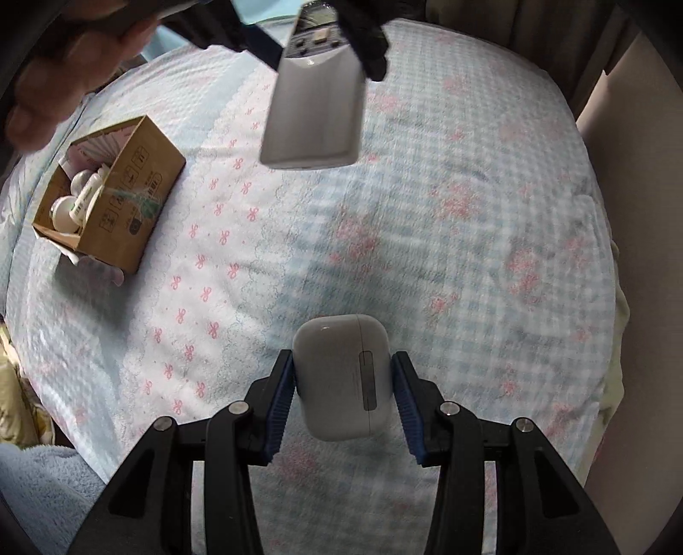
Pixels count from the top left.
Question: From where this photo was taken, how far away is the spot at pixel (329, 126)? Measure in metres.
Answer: 0.096 metres

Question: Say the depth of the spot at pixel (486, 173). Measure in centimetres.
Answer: 22.8 centimetres

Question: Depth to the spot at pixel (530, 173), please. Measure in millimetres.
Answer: 223 millimetres

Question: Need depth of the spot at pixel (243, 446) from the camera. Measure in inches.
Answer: 2.4 inches

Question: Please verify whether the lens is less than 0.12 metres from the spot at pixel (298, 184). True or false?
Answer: false

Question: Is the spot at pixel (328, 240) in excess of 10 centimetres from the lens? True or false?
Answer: true

